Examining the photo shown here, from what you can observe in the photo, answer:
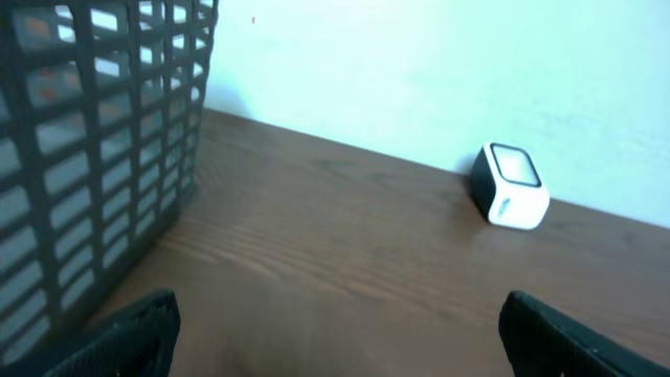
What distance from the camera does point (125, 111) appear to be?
0.192m

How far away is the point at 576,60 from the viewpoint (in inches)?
19.89

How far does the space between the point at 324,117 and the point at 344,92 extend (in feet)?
0.186

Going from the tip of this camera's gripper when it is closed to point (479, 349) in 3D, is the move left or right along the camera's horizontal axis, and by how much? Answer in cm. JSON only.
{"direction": "right", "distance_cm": 13.0}

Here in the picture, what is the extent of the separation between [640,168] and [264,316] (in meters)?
0.679

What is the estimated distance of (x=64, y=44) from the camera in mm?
139

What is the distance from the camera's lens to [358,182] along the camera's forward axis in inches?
19.90

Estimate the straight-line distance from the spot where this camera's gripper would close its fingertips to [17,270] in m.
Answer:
0.157

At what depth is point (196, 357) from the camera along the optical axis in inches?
9.50

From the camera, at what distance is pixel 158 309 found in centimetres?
8.9

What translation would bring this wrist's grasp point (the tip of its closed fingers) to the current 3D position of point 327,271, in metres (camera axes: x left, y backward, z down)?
(0.009, -0.246, 0.049)

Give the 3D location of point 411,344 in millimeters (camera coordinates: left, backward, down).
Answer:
(-65, -294, 135)

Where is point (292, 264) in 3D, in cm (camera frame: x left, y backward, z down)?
(4.4, -33.8, 7.5)

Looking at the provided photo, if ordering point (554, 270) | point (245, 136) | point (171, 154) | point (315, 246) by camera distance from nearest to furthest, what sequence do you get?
point (171, 154)
point (315, 246)
point (554, 270)
point (245, 136)

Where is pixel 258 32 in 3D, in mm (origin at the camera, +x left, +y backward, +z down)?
(122, -522, -240)

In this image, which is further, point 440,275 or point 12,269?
point 440,275

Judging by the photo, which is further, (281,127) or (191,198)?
(281,127)

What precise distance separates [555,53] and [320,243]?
451mm

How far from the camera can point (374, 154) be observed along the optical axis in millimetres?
601

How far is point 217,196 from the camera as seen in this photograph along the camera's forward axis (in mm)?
399

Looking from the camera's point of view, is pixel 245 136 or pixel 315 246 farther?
pixel 245 136

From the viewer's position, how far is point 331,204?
17.40 inches

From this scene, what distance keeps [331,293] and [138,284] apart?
0.541ft

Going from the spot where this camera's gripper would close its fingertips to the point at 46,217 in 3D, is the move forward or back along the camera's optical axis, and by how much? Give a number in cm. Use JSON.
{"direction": "forward", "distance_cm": 6.5}

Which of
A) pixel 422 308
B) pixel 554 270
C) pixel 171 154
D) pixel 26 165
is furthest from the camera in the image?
pixel 554 270

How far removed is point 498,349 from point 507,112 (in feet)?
1.273

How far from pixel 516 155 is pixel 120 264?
1.723 ft
